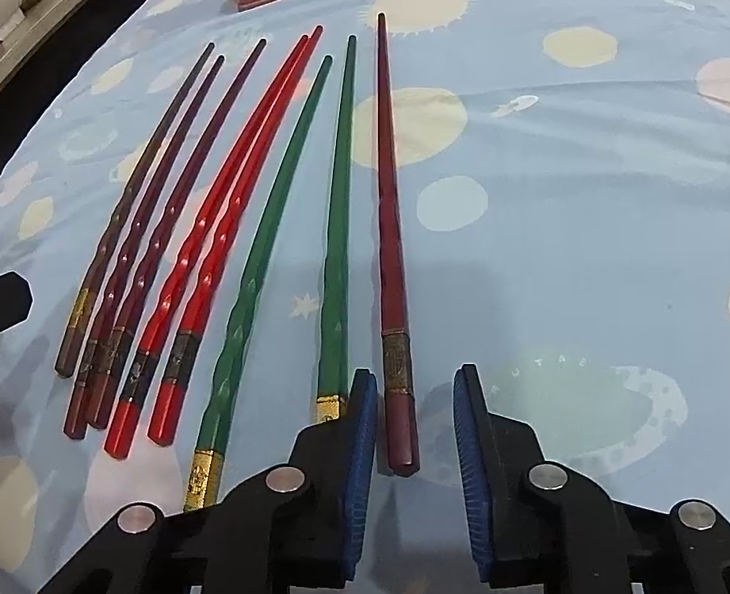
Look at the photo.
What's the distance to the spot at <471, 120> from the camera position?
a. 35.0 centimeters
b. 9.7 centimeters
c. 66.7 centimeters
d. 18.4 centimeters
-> d
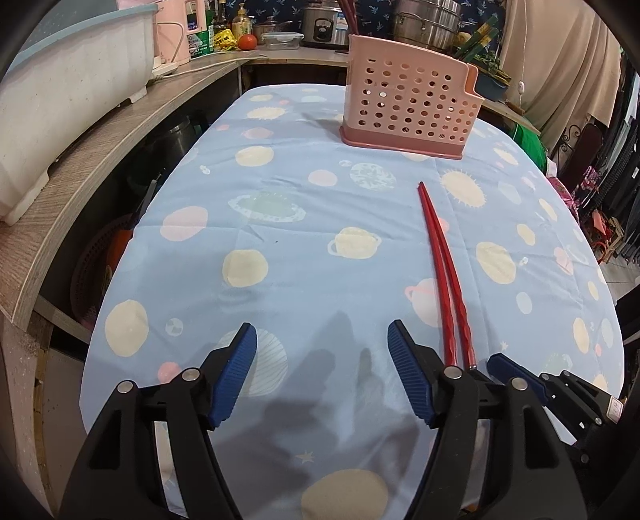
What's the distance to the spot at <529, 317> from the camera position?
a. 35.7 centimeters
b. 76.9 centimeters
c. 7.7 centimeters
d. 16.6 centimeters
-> d
